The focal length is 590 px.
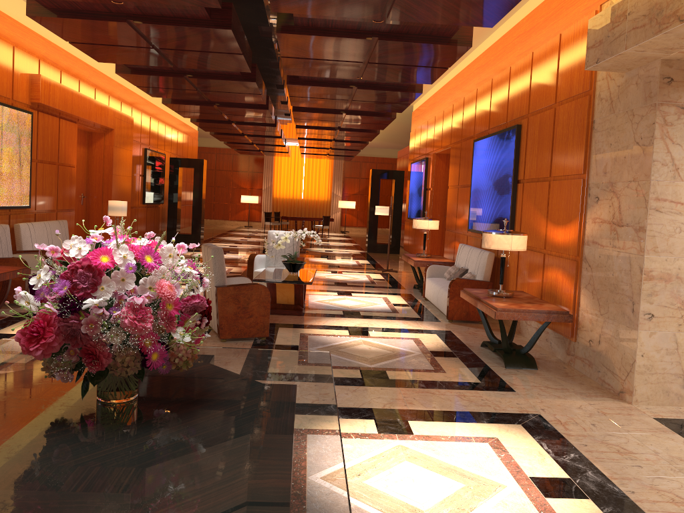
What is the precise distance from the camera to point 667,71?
181 inches

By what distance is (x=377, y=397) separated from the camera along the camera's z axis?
4572 mm

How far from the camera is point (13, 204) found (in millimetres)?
8495

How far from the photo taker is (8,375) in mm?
2333

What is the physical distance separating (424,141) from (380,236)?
12.8 metres

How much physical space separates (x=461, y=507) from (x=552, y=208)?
13.6ft

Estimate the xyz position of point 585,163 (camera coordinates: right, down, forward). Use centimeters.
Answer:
(234, -67, 570)

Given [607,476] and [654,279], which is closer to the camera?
[607,476]

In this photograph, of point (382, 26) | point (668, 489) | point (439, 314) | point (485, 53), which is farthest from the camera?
point (485, 53)

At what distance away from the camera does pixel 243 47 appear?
752cm

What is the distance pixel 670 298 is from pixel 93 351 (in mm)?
4412

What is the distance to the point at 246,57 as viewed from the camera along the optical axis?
7855mm

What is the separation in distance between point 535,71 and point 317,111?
19.3 ft

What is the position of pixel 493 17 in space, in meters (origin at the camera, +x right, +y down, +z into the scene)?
(1.42, -2.00, 5.51)

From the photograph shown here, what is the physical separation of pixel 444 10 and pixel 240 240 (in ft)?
49.4

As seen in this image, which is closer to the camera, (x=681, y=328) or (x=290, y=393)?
(x=290, y=393)

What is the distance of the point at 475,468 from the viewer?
11.2ft

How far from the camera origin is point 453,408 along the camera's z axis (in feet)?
14.5

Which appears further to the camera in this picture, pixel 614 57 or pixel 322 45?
pixel 322 45

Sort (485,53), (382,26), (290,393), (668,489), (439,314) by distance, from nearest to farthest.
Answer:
(290,393)
(668,489)
(382,26)
(439,314)
(485,53)

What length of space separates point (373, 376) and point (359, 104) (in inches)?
266

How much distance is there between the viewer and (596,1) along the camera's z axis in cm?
567

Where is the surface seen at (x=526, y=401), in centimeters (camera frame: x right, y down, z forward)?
(146, 133, 467)
